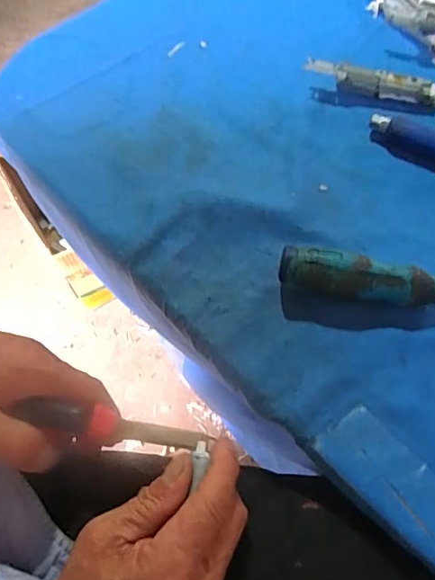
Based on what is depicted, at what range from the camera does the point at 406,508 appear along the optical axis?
27.3cm

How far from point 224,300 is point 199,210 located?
71mm

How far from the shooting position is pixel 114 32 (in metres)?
0.494

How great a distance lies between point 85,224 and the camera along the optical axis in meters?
0.398

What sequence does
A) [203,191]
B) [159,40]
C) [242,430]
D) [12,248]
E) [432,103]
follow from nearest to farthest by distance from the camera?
[203,191]
[432,103]
[159,40]
[242,430]
[12,248]

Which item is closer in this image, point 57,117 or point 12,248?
point 57,117

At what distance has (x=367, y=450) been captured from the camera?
0.951 ft

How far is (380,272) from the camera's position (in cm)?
32.2

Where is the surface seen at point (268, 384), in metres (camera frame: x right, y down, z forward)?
(0.033, 0.061, 0.317)

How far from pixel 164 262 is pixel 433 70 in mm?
293

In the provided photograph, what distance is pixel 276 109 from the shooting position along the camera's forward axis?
1.429 feet

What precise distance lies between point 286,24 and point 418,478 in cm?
42.2

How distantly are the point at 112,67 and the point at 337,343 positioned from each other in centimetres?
32.3

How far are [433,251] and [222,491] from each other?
0.224 meters

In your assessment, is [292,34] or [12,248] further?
[12,248]

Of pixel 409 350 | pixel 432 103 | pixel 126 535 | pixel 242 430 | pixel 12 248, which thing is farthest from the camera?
pixel 12 248

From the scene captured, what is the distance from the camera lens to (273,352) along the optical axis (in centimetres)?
32.7

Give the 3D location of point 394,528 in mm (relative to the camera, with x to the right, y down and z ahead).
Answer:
(101, 137, 273)

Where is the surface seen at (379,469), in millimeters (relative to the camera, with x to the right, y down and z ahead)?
(96, 106, 284)

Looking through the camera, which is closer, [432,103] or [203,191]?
[203,191]

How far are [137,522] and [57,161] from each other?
0.288 meters

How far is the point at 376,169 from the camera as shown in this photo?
0.397m

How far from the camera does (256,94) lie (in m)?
0.448
